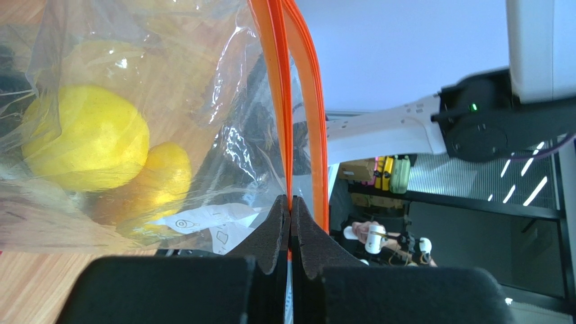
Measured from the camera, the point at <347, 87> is 762 millimeters away.
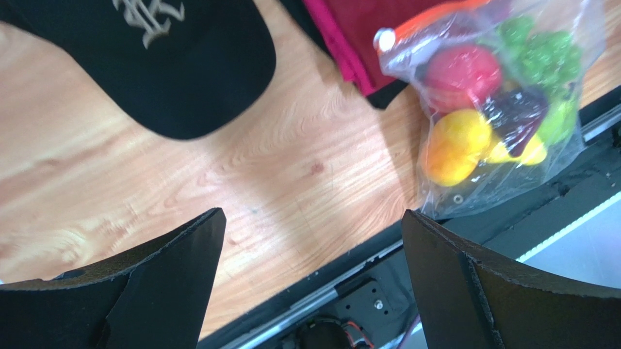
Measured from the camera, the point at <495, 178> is 344 millimeters away.
